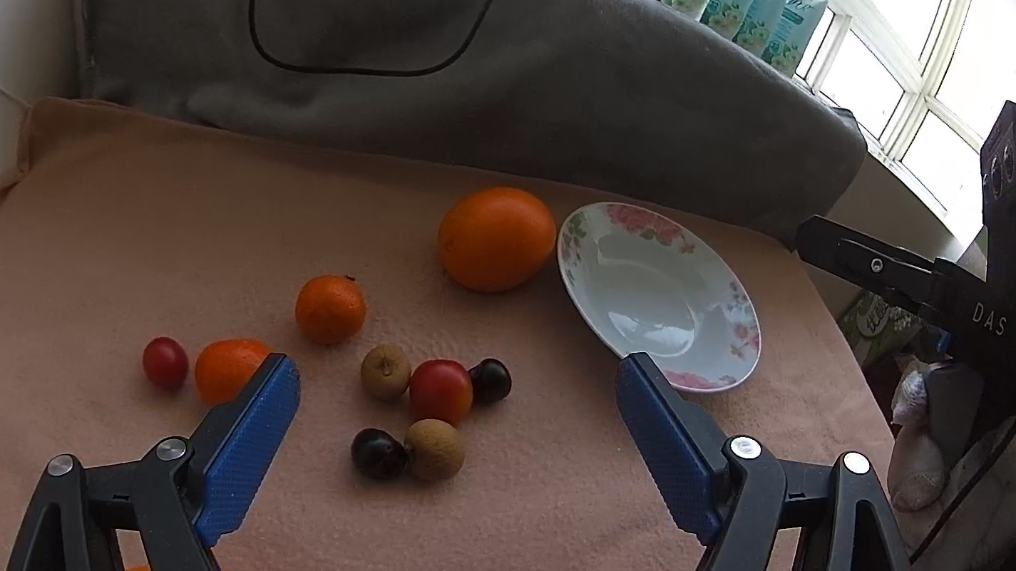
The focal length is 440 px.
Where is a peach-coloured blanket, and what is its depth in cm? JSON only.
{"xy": [539, 569], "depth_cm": 15.3}
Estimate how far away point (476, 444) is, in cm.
20.0
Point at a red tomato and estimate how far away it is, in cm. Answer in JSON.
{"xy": [163, 360], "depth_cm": 16.5}
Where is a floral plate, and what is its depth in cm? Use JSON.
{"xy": [646, 282], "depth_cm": 32.0}
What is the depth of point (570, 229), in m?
0.306
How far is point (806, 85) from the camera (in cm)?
107.3
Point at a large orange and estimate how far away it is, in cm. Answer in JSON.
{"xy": [495, 237], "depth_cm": 25.1}
